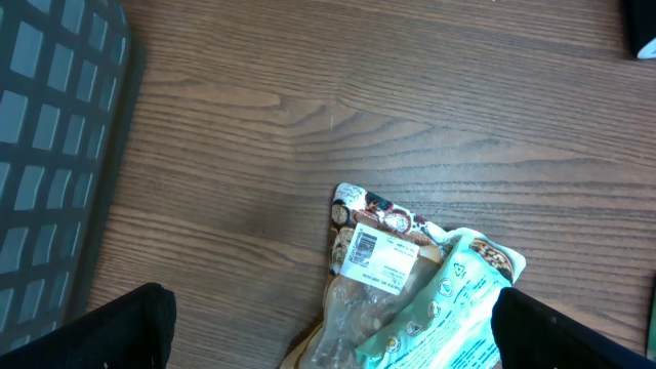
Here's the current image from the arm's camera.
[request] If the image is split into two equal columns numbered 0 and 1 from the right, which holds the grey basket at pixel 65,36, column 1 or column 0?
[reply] column 1
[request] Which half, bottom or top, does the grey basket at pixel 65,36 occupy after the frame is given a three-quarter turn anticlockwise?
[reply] top
